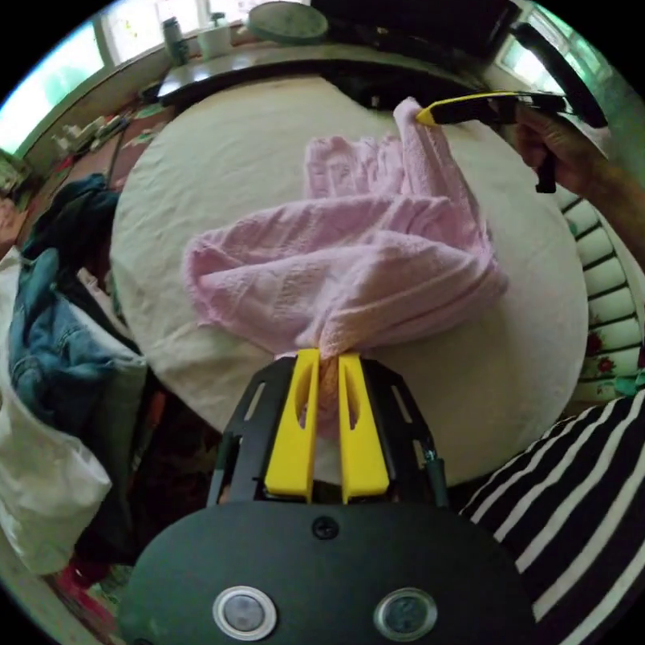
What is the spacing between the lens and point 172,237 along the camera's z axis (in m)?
0.257

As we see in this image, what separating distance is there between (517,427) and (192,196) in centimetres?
58.6

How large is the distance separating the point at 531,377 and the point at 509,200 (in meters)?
0.366

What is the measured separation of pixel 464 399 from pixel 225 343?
0.292 m

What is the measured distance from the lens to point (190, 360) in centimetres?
22.1

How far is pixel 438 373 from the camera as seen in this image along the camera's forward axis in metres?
0.241

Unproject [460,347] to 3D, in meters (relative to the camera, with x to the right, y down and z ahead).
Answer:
(0.174, 0.028, 0.250)

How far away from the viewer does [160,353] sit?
0.726ft

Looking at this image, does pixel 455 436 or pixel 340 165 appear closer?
pixel 455 436

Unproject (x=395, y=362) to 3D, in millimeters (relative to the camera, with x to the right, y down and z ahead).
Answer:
(81, 43, 239)

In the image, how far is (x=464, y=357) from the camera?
0.248m

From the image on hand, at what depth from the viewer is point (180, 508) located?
22.0 centimetres

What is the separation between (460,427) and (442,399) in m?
0.048

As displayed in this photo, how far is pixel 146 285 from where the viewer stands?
23.8 centimetres

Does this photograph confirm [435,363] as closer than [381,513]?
No

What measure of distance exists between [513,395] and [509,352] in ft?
0.209

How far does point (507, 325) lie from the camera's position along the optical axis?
265 mm

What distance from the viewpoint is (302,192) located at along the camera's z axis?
0.282 m

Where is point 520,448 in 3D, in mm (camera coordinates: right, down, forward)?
(304, 181, 225)

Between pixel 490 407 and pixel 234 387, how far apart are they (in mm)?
323

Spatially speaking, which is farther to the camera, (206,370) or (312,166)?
(312,166)
